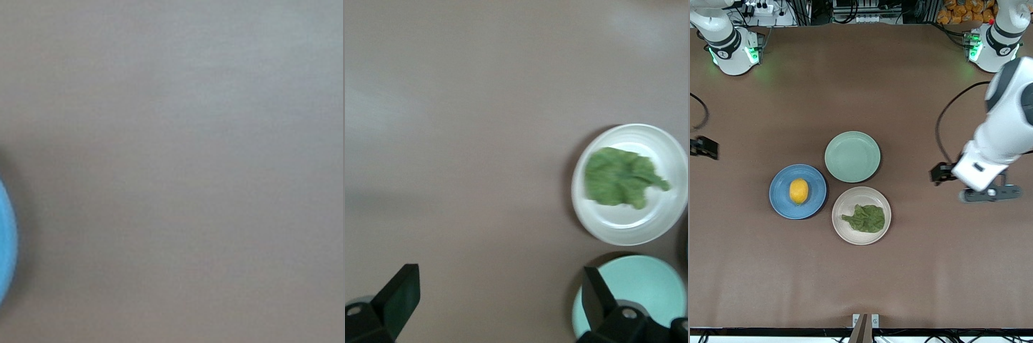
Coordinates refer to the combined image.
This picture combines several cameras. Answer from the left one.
(1) Q: distance between the surface at x=178, y=37 and the surface at x=289, y=10?
Solution: 0.083 m
(2) Estimate how far from the lens the surface at x=171, y=337 is.
Solution: 0.493 m
(3) distance from camera to the surface at x=100, y=192?
Solution: 0.473 m
(4) please estimate depth for the surface at x=170, y=77
Solution: 0.468 m
(5) Depth reading at the surface at x=292, y=71?
Solution: 0.478 m
